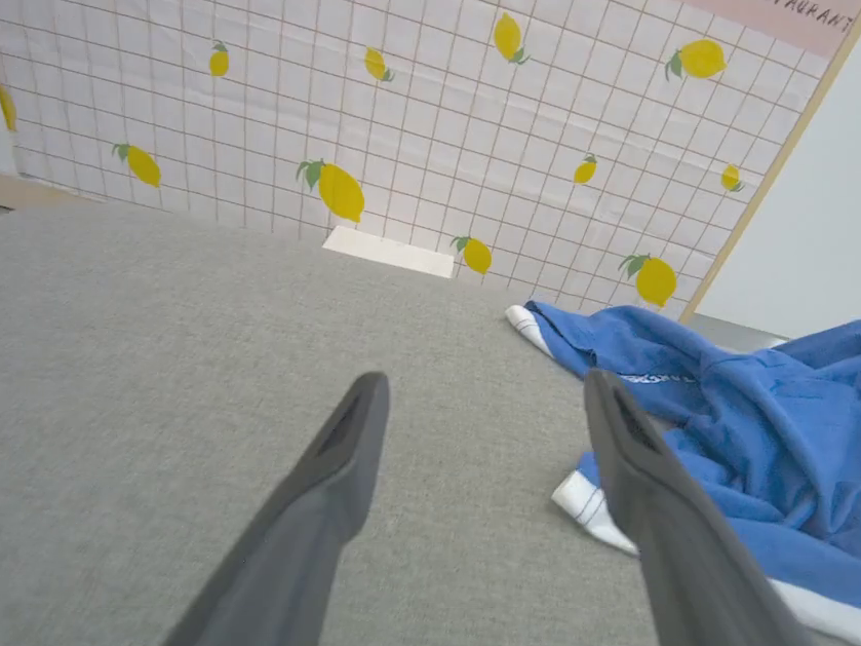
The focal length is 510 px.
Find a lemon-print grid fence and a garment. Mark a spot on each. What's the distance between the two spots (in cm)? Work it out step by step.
Lemon-print grid fence: pixel (539, 137), depth ~ 80.4 cm
Garment: pixel (818, 440), depth ~ 27.8 cm
Gap across the image ~ 39.8 cm
Depth gap = 80.4 - 27.8 = 52.6 cm
Total distance = sqrt(gap across the image**2 + depth gap**2) = sqrt(39.8**2 + 52.6**2) = 66.0 cm
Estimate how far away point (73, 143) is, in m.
0.85
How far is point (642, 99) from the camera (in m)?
0.76
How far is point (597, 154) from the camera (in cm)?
81.4
